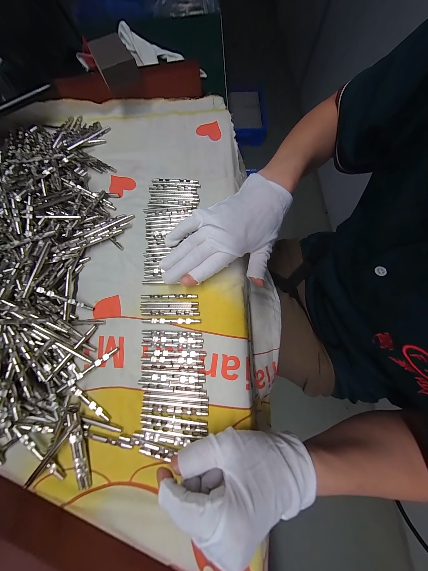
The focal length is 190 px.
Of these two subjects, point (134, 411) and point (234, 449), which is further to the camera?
point (134, 411)

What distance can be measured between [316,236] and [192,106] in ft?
1.094

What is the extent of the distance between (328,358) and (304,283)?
0.138 meters

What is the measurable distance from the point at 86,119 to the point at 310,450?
54.8 centimetres

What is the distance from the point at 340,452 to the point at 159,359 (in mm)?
203

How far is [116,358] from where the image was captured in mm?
211

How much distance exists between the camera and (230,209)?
0.696 feet

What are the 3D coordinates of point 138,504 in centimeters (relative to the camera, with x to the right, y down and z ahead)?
(-6.9, 20.0, 17.2)

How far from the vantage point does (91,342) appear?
0.217 m

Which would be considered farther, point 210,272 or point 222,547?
point 210,272

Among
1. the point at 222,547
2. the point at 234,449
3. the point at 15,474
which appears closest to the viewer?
the point at 222,547

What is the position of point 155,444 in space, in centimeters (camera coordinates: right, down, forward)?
(-5.8, 15.6, 18.5)

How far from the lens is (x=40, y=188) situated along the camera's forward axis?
0.805 ft

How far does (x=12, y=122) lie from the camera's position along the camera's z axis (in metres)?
0.306

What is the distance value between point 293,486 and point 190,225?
26.0 centimetres

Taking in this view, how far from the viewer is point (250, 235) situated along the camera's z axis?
20.6cm

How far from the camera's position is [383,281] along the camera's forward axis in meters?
0.185

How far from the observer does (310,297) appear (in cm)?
35.3

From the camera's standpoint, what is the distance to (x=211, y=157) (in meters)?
0.287

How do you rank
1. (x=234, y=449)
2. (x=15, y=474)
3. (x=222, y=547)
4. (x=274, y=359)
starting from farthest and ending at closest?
(x=274, y=359) → (x=15, y=474) → (x=234, y=449) → (x=222, y=547)

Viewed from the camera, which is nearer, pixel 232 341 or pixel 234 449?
pixel 234 449

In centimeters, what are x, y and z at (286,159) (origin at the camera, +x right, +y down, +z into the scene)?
(8.8, -15.3, 22.8)

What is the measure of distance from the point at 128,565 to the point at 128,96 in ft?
1.837
